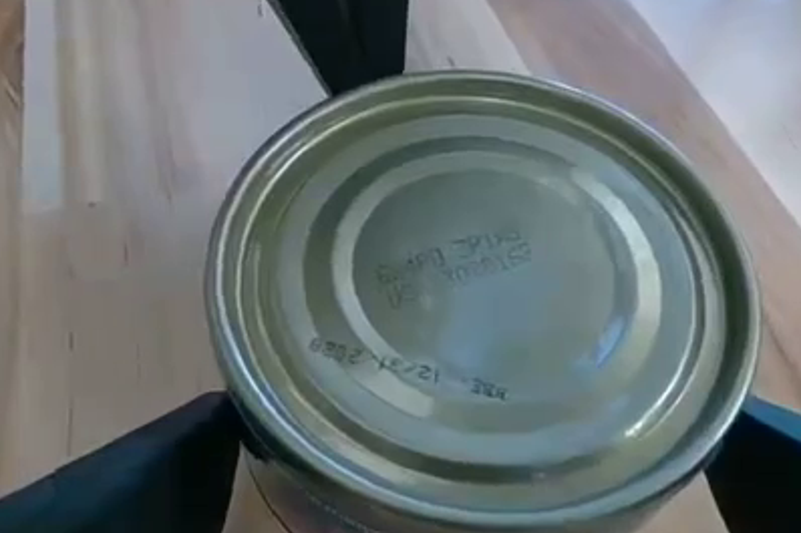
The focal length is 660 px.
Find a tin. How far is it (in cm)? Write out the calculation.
Position in the image: (486, 306)
Endpoints: (240, 405), (748, 258)
Size in pixels = sqrt((748 - 240)^2 + (405 - 258)^2) = 529 px
Physical size: about 7.1 cm
Distance from the camera = focal length * physical size / size in pixels = 660 * 7.1 / 529 = 8.9 cm
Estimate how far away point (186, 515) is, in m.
0.086
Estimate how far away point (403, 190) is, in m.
0.096
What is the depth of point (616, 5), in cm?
20.0
